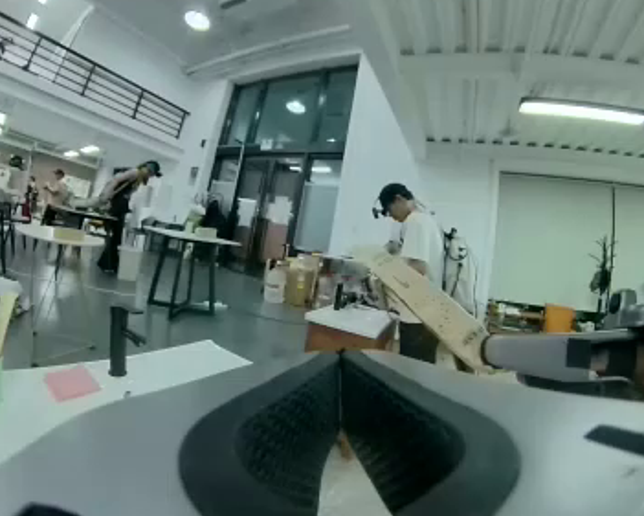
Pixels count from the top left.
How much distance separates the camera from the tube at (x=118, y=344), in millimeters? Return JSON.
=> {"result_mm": 627}
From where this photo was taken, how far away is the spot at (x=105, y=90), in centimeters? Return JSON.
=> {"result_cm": 459.3}
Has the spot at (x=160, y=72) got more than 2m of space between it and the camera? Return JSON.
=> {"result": true}
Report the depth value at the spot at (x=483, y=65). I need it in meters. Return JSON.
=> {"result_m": 1.745}
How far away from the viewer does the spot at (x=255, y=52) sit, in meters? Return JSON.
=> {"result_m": 5.256}
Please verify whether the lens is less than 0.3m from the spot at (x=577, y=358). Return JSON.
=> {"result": true}
